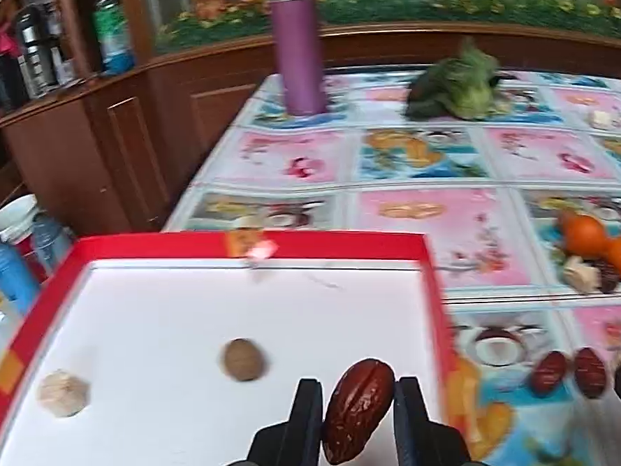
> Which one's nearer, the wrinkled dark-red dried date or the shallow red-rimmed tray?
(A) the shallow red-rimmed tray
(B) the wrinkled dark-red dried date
(B)
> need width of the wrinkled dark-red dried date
1.6cm
